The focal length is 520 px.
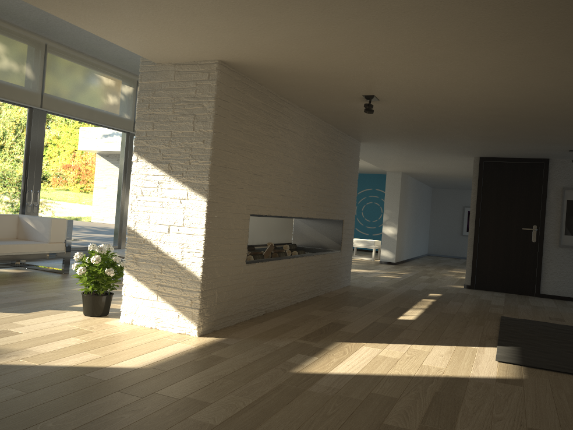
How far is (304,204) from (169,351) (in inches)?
96.2

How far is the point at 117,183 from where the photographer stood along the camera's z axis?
8590 millimetres

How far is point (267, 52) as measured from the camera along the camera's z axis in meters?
3.37

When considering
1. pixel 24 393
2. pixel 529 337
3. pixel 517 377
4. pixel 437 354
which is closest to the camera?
pixel 24 393

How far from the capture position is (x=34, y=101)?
6.93 metres

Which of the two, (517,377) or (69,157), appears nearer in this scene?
(517,377)

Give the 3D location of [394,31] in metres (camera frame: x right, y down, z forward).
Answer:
(0.59, -1.01, 2.83)

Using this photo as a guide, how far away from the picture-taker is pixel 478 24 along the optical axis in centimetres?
264

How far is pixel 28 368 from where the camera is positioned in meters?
2.72

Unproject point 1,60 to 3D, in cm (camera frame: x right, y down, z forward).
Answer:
(-358, -193, 645)

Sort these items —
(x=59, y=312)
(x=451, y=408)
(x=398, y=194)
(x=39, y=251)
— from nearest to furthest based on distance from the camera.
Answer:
(x=451, y=408) → (x=59, y=312) → (x=39, y=251) → (x=398, y=194)

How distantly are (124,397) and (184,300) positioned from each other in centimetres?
128

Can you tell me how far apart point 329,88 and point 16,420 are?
3.17 metres

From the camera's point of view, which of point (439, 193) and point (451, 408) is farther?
point (439, 193)

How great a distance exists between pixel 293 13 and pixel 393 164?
709 cm

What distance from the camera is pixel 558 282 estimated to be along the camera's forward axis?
7.17 metres

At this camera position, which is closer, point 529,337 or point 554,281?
point 529,337

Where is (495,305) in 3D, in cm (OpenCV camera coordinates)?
(251, 108, 623)

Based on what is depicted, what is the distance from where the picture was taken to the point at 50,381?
2.55m

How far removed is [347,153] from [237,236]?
2911 mm

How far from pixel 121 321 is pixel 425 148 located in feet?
16.1

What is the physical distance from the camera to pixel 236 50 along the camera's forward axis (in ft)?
11.1

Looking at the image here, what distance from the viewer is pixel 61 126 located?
7453 mm
